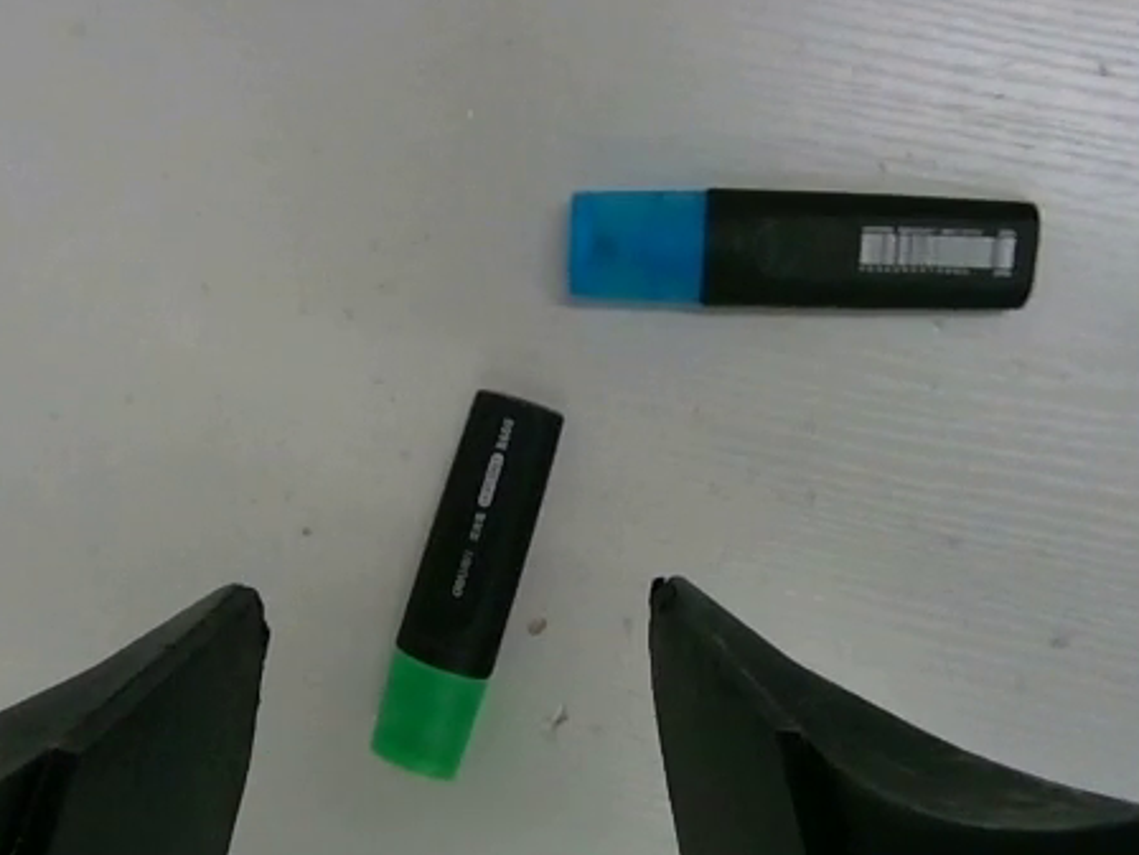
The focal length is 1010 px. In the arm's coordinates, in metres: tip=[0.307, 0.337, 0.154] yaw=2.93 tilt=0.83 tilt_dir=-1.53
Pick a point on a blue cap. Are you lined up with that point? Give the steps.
Blue cap: pixel (634, 237)
Spot straight below the gripper: (588, 512)
Gap right in the image: about 0.014 m
Gap up in the image: about 0.066 m
Image right, in the arm's axes = (cos(yaw), sin(yaw)) = (cos(2.93), sin(2.93)) = (-0.978, 0.210)
Image up, in the arm's axes = (-sin(yaw), cos(yaw)) = (-0.210, -0.978)
Move = gap right * image right + gap up * image up = 0.014 * (-0.978, 0.210) + 0.066 * (-0.210, -0.978) = (-0.028, -0.062) m
New position = tip + move = (0.307, 0.337) + (-0.028, -0.062) = (0.279, 0.275) m
Distance to move = sqrt((-0.028)^2 + (-0.062)^2) = 0.068 m
Lined up (within 0.02 m)? 0.068 >= 0.02, so no
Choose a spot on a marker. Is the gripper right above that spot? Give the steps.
Marker: pixel (476, 548)
Spot straight below the gripper: (588, 512)
Gap right in the image: about -0.027 m
Gap up in the image: about -0.009 m
Image right, in the arm's axes = (cos(yaw), sin(yaw)) = (cos(2.93), sin(2.93)) = (-0.978, 0.210)
Image up, in the arm's axes = (-sin(yaw), cos(yaw)) = (-0.210, -0.978)
Move = gap right * image right + gap up * image up = -0.027 * (-0.978, 0.210) + (-0.009) * (-0.210, -0.978) = (0.028, 0.003) m
New position = tip + move = (0.307, 0.337) + (0.028, 0.003) = (0.335, 0.340) m
Distance to move = sqrt(0.028^2 + 0.003^2) = 0.028 m
Lined up (within 0.02 m)? 0.028 >= 0.02, so no
